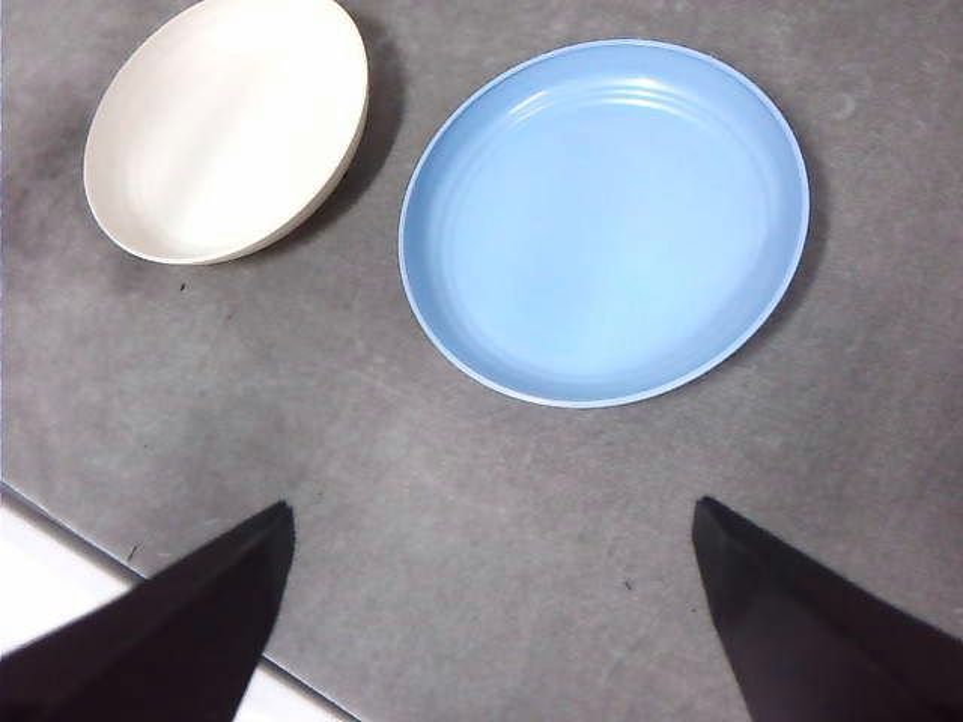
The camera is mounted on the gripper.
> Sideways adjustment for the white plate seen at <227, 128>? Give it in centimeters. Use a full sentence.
Laterally, the white plate seen at <227, 128> lies away from the gripper tips by 17.3 cm left.
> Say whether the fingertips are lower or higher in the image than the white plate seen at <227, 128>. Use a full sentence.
In the image, the fingertips appear lower than the white plate seen at <227, 128>.
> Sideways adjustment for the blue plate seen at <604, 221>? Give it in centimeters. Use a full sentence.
Laterally, the blue plate seen at <604, 221> lies away from the gripper tips by 5.8 cm right.
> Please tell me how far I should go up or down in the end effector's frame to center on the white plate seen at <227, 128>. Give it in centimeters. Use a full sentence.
The gripper's vertical error to the white plate seen at <227, 128>, expressed in its own frame, is 5.1 cm up.
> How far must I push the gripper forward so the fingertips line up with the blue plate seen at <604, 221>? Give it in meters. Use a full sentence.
The axial distance from the jaws to the blue plate seen at <604, 221> is 0.255 m.
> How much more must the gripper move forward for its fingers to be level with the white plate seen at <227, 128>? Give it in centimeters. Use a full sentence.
In the gripper's forward direction, the gap from the tips to the white plate seen at <227, 128> measures 36.5 cm.
